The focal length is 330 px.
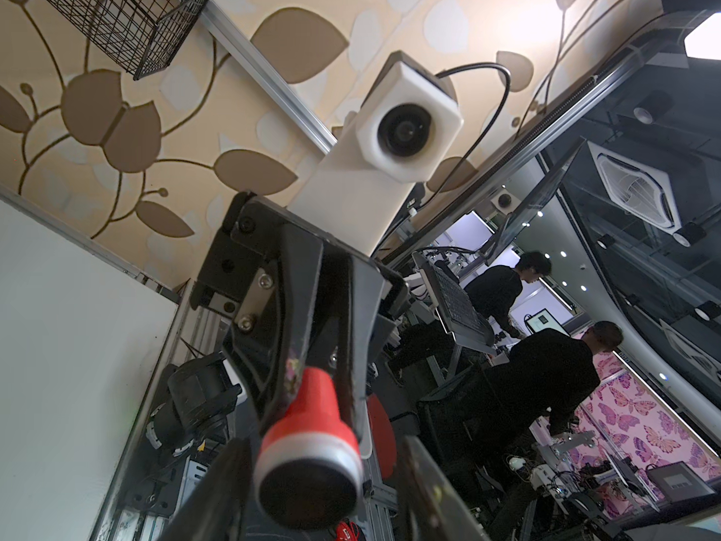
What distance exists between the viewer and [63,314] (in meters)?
0.430

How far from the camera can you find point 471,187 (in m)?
0.685

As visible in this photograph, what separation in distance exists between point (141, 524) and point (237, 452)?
44.0 centimetres

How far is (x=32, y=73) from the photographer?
0.446 metres

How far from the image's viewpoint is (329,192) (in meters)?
0.161

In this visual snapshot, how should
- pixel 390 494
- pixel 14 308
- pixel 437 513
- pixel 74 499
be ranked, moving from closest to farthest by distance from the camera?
pixel 437 513, pixel 74 499, pixel 14 308, pixel 390 494

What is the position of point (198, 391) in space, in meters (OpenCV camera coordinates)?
(-0.202, 0.140, 0.389)

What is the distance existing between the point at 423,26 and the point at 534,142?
0.282 meters

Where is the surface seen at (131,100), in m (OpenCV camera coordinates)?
(-0.372, -0.258, 0.493)

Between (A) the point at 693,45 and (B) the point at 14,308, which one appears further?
(A) the point at 693,45

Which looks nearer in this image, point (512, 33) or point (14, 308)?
point (14, 308)

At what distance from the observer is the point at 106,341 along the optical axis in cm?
45.9

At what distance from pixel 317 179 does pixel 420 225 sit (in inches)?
22.47

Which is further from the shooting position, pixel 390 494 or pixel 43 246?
pixel 390 494

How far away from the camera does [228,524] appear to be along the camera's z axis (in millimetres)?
73

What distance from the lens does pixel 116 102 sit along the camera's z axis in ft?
1.610

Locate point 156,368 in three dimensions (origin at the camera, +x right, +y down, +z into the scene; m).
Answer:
(-0.333, 0.149, 0.501)

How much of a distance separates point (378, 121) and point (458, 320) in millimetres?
617

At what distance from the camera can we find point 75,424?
37.1cm

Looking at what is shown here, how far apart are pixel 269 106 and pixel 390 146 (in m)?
0.475

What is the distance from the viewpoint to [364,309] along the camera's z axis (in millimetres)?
129

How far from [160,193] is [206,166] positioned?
0.103 m

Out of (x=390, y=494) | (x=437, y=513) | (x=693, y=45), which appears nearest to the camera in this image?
(x=437, y=513)
